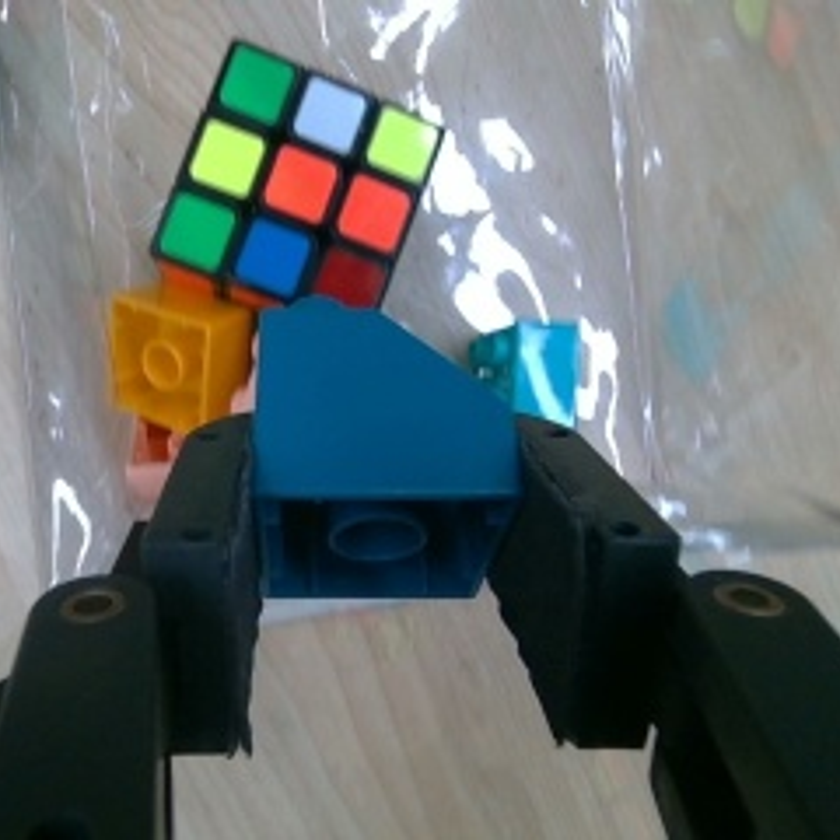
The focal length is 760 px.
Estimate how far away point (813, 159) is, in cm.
25.9
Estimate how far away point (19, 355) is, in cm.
22.7
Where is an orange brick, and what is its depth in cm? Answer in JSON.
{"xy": [176, 362], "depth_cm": 19.3}
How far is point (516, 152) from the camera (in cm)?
24.6
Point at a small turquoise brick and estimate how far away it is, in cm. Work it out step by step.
Location: (533, 369)
Edges: (472, 366), (580, 375)
Size in the image = sqrt((580 - 472)^2 + (375 - 366)^2) = 108 px
Real size ≈ 3.3 cm
Distance = focal length * real size / size in the image = 760 * 3.3 / 108 = 23.2 cm
